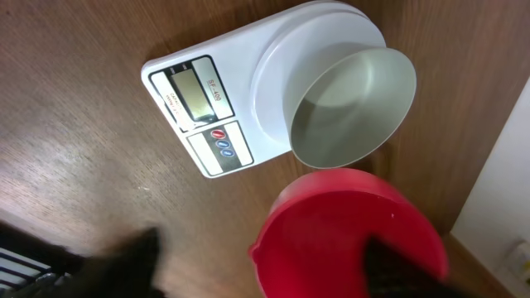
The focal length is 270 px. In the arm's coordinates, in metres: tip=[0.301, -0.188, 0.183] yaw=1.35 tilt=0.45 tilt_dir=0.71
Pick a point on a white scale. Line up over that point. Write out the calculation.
White scale: pixel (216, 84)
Going straight down, the gripper lands at: (187, 58)
Offset right in the image ≈ 0.020 m
Offset up in the image ≈ -0.026 m
Image right, in the arm's axes = (cos(yaw), sin(yaw)) = (cos(1.35), sin(1.35)) = (0.219, 0.976)
Image up, in the arm's axes = (-sin(yaw), cos(yaw)) = (-0.976, 0.219)
Move = offset right · image right + offset up · image up = 0.020 · (0.219, 0.976) + (-0.026) · (-0.976, 0.219) = (0.030, 0.014) m
New position = tip + move = (0.301, -0.188) + (0.030, 0.014) = (0.331, -0.174) m
Length of the move = √(0.030² + 0.014²) = 0.033 m
Lined up to begin with (within 0.02 m)? 0.033 ≥ 0.02, so no
